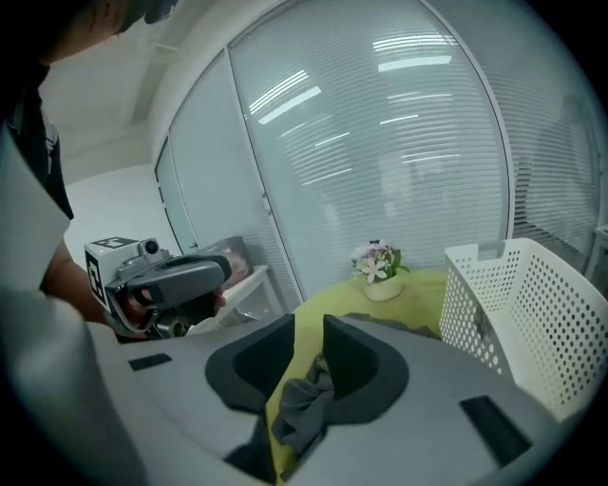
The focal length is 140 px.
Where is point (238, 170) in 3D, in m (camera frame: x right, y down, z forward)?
(-0.382, -0.419, 0.738)

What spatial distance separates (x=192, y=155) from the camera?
0.881 m

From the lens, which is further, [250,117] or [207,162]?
[207,162]

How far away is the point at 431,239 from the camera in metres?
0.471

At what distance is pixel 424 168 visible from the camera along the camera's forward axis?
39.7 cm

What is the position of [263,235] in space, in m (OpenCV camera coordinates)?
(-0.247, -0.040, 0.841)

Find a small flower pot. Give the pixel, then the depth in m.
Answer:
(380,270), 0.376 m

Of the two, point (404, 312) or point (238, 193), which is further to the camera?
point (238, 193)

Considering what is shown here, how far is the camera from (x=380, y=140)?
42.9cm

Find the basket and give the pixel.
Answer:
(523, 305)

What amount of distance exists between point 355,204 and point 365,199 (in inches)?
1.70

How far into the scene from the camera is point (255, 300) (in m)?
1.103

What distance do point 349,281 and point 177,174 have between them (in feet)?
5.817

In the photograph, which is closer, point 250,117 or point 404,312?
point 404,312

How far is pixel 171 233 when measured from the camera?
1.678 m

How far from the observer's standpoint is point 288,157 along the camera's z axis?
605mm

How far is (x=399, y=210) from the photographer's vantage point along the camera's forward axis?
49.5 centimetres

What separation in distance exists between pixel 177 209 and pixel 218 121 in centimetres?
123.1

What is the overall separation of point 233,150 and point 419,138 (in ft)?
2.985
